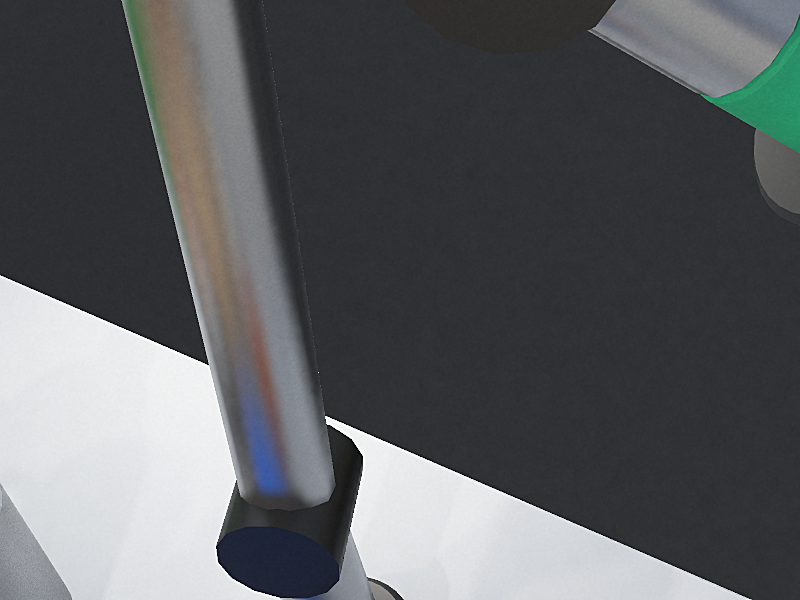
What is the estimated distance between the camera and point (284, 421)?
1.560 ft

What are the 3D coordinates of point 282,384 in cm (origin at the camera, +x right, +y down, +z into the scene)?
(-4.3, 3.1, 46.2)

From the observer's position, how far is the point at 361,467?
0.56 metres

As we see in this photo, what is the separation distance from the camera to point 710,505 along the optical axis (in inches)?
60.43

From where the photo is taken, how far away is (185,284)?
201.9cm

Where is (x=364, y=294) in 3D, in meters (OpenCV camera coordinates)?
(-0.054, -0.008, 1.924)

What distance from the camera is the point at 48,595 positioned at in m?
0.66

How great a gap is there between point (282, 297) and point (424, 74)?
6.371 ft

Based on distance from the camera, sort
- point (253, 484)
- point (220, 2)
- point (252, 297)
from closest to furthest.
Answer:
point (220, 2)
point (252, 297)
point (253, 484)

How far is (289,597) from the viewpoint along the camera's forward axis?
542 mm

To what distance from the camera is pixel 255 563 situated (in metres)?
0.53

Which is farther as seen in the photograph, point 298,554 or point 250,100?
point 298,554

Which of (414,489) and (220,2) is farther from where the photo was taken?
(414,489)

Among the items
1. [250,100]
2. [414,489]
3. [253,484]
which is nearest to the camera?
[250,100]

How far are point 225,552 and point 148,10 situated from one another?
253 mm

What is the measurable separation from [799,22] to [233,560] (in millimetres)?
332

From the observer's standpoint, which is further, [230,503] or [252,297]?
[230,503]

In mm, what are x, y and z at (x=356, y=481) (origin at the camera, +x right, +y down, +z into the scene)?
(-19, 79, 547)

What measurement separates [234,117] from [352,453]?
21.1cm

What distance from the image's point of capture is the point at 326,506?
1.712 feet

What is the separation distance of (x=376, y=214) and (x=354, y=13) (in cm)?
64.8

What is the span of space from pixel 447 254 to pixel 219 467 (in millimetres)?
1232

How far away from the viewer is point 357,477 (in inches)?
21.60
